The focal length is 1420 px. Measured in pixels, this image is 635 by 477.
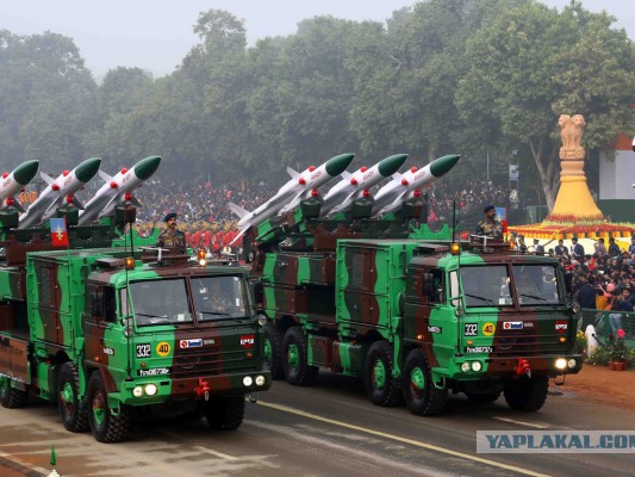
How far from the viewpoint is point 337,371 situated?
26117 millimetres

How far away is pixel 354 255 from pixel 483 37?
56.4 m

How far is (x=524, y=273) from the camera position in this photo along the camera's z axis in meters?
22.8

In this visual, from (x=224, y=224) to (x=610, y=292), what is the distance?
126ft

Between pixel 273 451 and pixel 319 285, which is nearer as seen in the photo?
pixel 273 451

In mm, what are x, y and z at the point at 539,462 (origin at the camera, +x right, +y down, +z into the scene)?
(3052, 3077, 19669)

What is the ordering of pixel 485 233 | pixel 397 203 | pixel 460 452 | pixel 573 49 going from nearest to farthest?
pixel 460 452
pixel 485 233
pixel 397 203
pixel 573 49

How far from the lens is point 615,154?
2915 inches

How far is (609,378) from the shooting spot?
2891cm

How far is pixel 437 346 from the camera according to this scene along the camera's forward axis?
22.6 m

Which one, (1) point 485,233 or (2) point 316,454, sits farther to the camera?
(1) point 485,233

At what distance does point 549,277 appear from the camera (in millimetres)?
22944

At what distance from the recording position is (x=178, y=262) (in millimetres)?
21832

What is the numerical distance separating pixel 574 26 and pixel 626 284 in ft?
148

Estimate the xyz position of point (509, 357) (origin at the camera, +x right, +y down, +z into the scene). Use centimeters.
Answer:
(300, 185, 2231)

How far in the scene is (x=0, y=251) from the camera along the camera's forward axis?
28072mm

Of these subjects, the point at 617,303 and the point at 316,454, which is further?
the point at 617,303

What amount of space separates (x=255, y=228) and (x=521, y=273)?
9.56 meters

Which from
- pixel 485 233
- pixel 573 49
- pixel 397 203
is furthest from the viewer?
pixel 573 49

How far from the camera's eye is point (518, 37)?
77345 millimetres

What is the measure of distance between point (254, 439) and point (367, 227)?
8.11 meters

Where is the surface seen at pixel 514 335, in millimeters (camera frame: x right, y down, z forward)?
(3072, 1518, 22310)

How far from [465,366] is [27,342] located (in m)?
7.65
